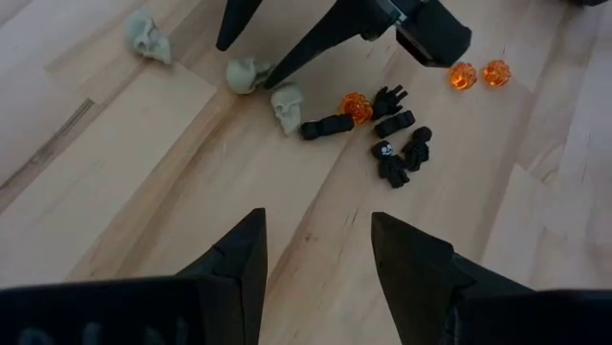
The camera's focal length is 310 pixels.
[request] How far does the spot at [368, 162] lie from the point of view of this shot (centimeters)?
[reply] 22.6 centimeters
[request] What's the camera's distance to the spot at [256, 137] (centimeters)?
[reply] 20.5 centimeters
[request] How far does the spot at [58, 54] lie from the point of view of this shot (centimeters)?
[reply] 18.1 centimeters
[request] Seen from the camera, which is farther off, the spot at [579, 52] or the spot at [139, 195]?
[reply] the spot at [579, 52]
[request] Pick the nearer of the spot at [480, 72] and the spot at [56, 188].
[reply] the spot at [56, 188]
